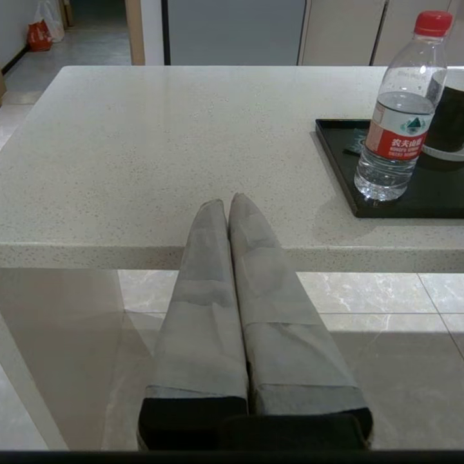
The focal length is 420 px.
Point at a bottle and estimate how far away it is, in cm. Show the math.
Position in the image: (397, 113)
Opposite edges: (377, 96), (433, 116)
Span in the image = √((433 − 377)² + (116 − 96)²) = 59 px
Actual span ≈ 6.4 cm
Distance = focal length × actual span ÷ span in the image = 420 × 6.4 ÷ 59 = 45.6 cm
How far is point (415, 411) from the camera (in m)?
1.224
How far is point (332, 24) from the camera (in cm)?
198.8
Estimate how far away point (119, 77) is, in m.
0.886
